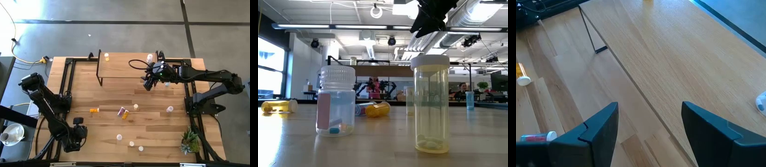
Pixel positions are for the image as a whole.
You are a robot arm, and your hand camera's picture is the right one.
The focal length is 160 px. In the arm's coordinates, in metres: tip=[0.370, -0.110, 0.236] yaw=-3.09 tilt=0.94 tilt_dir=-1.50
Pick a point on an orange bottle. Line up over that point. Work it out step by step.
Orange bottle: at (520, 72)
Going straight down, the gripper lands at: (647, 157)
Offset right in the picture ≈ -0.305 m
Offset up in the picture ≈ 0.183 m
Picture right, in the arm's axes = (cos(yaw), sin(yaw)) = (cos(-3.09), sin(-3.09)) = (-0.999, -0.052)
Picture up, in the arm's axes = (-sin(yaw), cos(yaw)) = (0.052, -0.999)
Move = offset right × picture right + offset up × picture up = -0.305 × (-0.999, -0.052) + 0.183 × (0.052, -0.999) = (0.314, -0.167) m
Goal = tip + move = (0.370, -0.110) + (0.314, -0.167) = (0.684, -0.277) m
Length of the move = √(0.314² + (-0.167)²) = 0.356 m
Lined up to begin with (within 0.02 m)? 0.356 ≥ 0.02, so no
